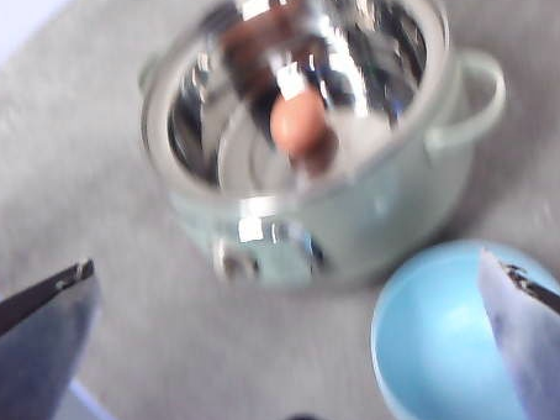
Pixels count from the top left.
Lining my fingers up with the brown egg at pixel (x=297, y=116) takes a sideways move of 0.003 metres to the right.
The remaining forward travel before the fingers are even with the brown egg at pixel (x=297, y=116) is 0.309 metres.
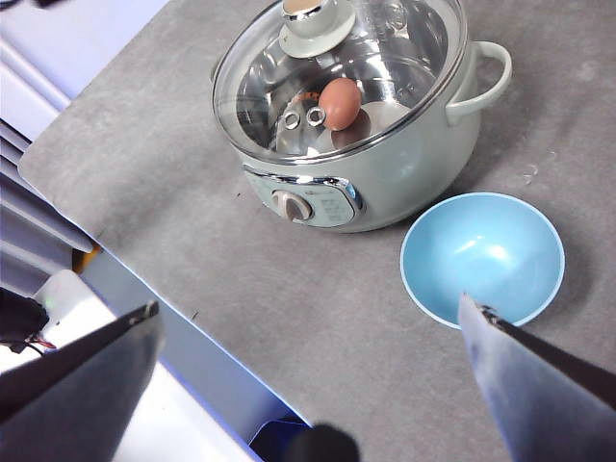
Lining my fingers up with the lid at pixel (x=321, y=77) takes a sideways move of 0.008 metres to the right.
The remaining forward travel before the fingers are even with the brown egg at pixel (x=341, y=95) is 0.337 metres.
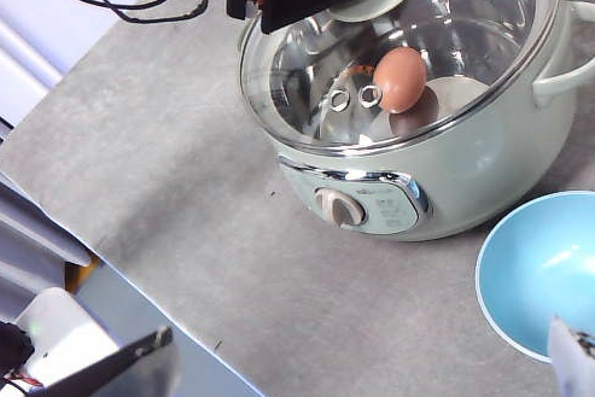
Lining my fingers up with the egg at pixel (x=401, y=70) takes a sideways move of 0.026 metres to the right.
The remaining forward travel before the fingers are even with the lid at pixel (x=476, y=12) is 0.369 metres.
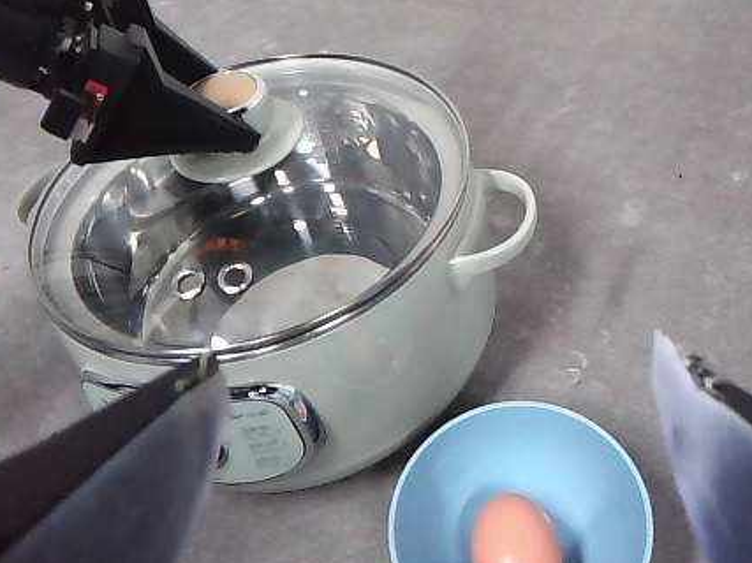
Lining my fingers up with the egg at pixel (x=515, y=546) takes a sideways move of 0.033 metres to the right.
The remaining forward travel before the fingers are even with the egg at pixel (x=515, y=546) is 0.173 metres.
